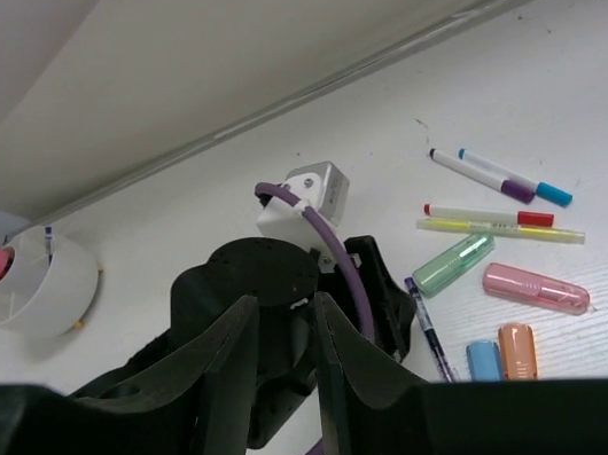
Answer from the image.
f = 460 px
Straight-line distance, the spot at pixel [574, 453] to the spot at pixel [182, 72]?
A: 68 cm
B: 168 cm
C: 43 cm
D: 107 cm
A
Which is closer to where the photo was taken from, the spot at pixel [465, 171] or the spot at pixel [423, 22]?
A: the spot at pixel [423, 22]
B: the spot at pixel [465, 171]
B
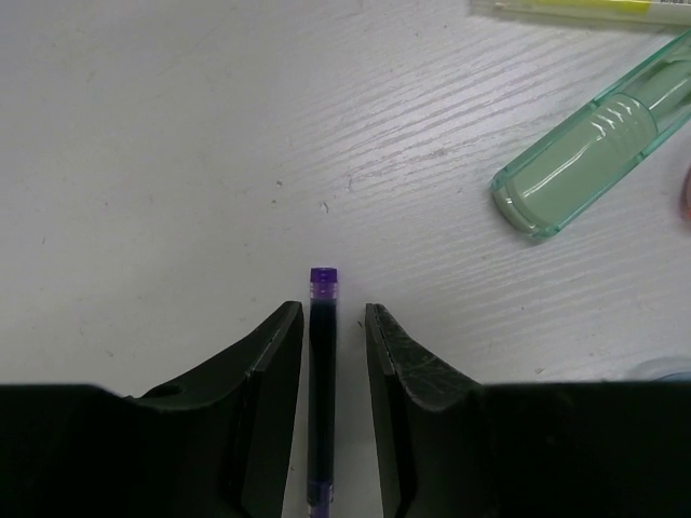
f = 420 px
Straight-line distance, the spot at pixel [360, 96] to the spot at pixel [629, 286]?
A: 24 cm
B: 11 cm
B
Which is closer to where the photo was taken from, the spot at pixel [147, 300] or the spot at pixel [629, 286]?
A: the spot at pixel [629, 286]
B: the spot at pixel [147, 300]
A
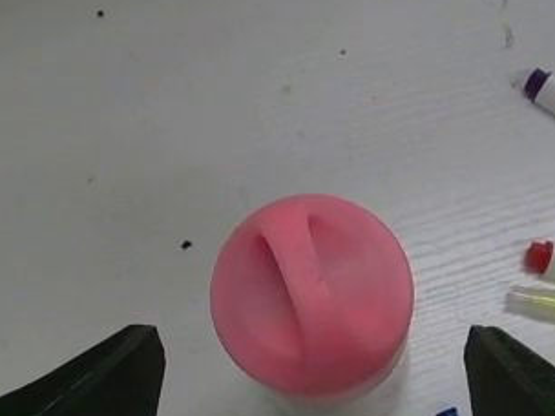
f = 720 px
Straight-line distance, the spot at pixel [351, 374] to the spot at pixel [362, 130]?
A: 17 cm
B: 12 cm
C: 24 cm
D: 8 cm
A
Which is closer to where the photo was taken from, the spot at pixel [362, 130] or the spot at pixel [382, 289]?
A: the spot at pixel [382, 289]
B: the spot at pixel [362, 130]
A
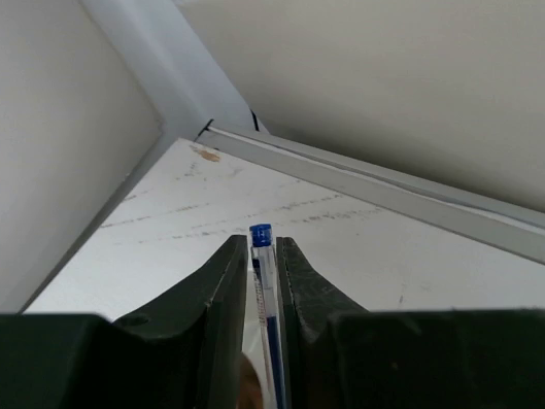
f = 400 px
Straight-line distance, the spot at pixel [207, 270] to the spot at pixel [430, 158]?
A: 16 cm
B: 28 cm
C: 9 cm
B
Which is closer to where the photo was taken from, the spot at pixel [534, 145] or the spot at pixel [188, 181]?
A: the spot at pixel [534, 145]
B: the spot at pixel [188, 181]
A
